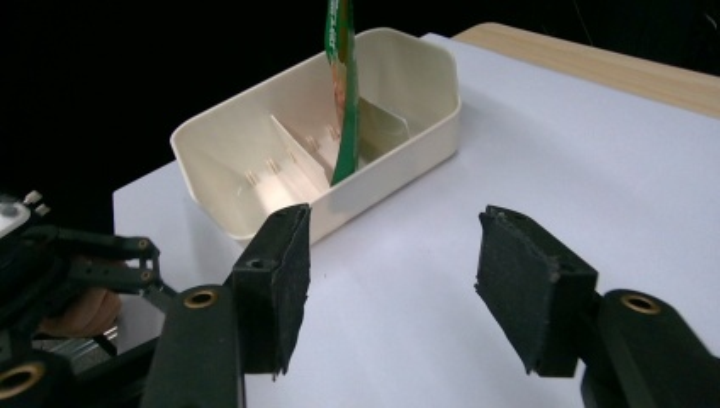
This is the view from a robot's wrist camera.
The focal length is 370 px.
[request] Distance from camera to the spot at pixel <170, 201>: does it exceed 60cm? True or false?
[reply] false
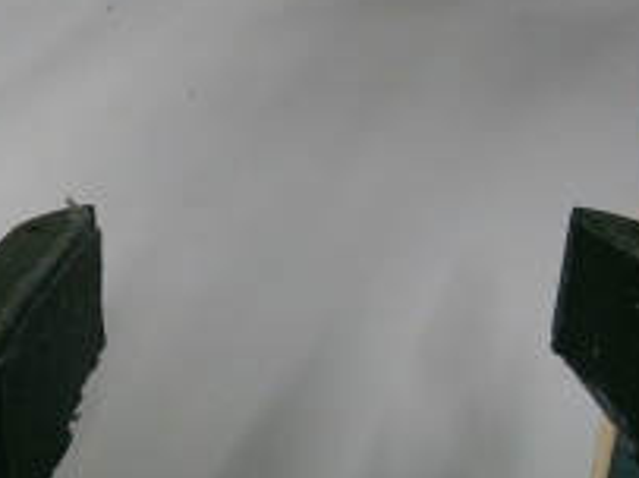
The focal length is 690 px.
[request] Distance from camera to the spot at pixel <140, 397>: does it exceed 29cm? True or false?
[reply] false
